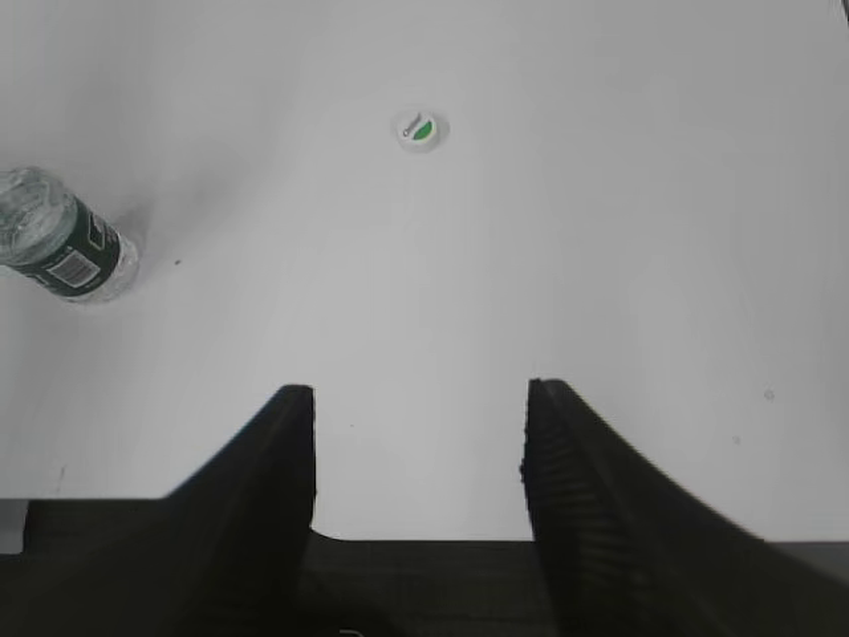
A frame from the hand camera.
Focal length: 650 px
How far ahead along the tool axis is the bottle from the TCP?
275 millimeters
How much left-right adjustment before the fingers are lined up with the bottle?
213 millimeters to the left
